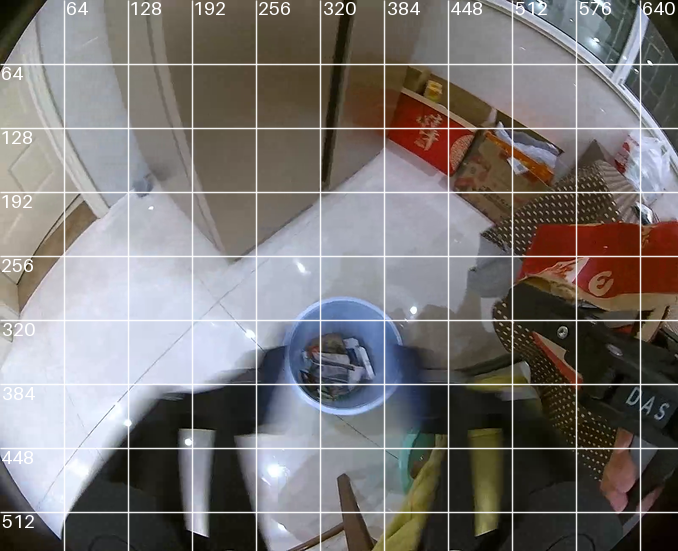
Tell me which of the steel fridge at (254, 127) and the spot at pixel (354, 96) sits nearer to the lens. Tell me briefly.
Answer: The steel fridge at (254, 127) sits closer.
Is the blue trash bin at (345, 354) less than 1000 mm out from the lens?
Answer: Yes.
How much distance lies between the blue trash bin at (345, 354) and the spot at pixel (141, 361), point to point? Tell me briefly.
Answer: Best guess: 660 mm.
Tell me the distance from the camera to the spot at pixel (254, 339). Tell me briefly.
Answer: Around 723 mm.
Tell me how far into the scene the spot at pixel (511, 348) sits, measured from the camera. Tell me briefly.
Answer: I'd estimate 289 mm.
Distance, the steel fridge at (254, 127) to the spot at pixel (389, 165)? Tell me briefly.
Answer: 809 mm
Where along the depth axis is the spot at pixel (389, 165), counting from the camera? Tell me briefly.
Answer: Maybe 1178 mm.
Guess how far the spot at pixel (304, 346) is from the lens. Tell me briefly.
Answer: The spot at pixel (304, 346) sits about 671 mm away.
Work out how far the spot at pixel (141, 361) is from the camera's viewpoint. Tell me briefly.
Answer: 617 mm.
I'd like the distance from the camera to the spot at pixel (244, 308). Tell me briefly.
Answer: I'd estimate 763 mm.
